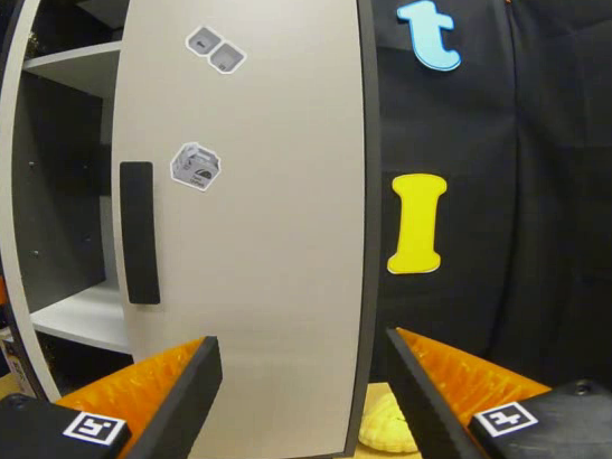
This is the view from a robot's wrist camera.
whats closer to the camera the point at (142, 212) or the point at (337, 148)
Answer in a sentence. The nearer to the camera, of the point at (142, 212) and the point at (337, 148), is the point at (142, 212).
When you look at this picture and think about how far things are from the camera, which would you say is nearer, the point at (454, 36) or the point at (39, 298)? Answer in a sentence. Between the point at (454, 36) and the point at (39, 298), the one closer to the camera is the point at (39, 298).
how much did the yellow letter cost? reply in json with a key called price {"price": "can't tell from the photo"}
how much further back is the point at (574, 172) compared to the black handle at (138, 231)
Answer in a sentence. The offset in depth of the point at (574, 172) relative to the black handle at (138, 231) is 20.6 in.
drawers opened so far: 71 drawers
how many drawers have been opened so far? 71 drawers
Report the depth value at the point at (101, 144). Answer in a sentence. The camera sees the point at (101, 144) at a depth of 26.7 in.
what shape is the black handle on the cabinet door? a tall, narrow rectangle
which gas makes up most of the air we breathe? nitrogen
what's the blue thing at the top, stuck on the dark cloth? it's a blue letter t.
